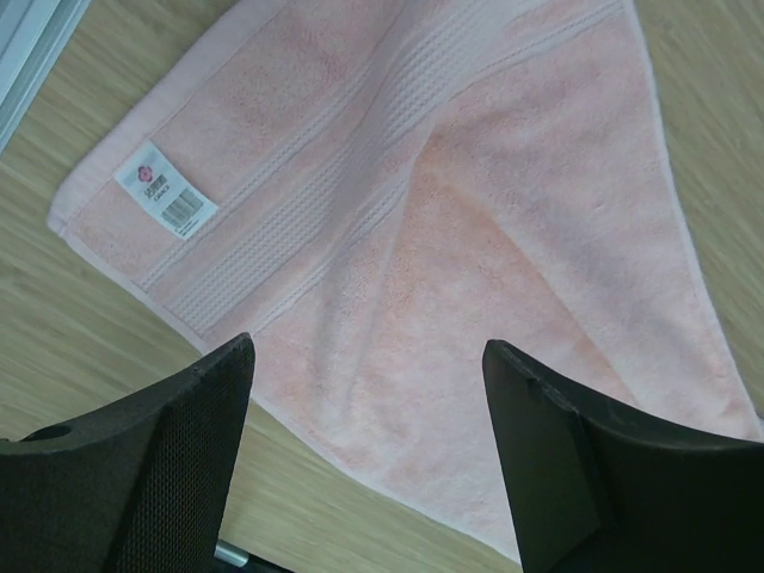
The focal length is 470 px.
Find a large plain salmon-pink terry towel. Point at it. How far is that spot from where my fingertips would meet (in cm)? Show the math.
Where the fingertips would meet: pixel (372, 346), depth ≈ 14.9 cm
Large plain salmon-pink terry towel: pixel (436, 178), depth ≈ 27.5 cm
Ahead = object depth − fingertip depth = 27.5 − 14.9 = 12.6 cm
Right of the fingertips ≈ 3.5 cm
Down from the fingertips ≈ -8.3 cm
Straight-line distance = √(ahead² + right² + down²) = √(12.6² + 3.5² + (-8.3)²) = 15.5 cm
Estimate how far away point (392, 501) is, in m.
0.36
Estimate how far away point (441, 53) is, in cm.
25.1
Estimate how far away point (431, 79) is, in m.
0.26
